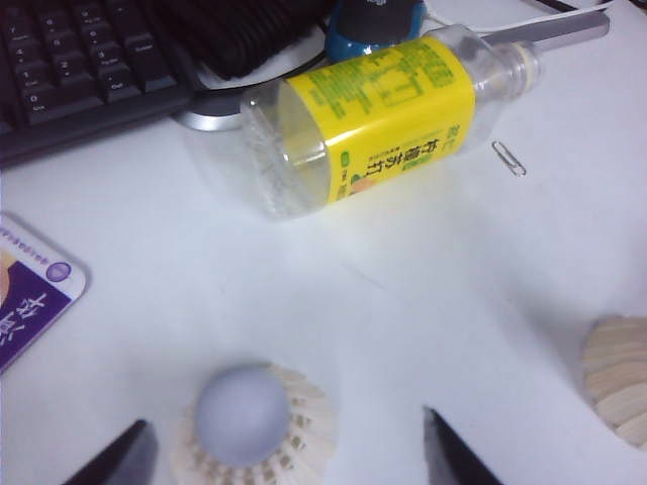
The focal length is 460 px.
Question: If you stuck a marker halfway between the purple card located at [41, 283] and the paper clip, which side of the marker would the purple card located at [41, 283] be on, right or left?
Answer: left

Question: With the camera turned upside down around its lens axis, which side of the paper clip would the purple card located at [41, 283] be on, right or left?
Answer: right

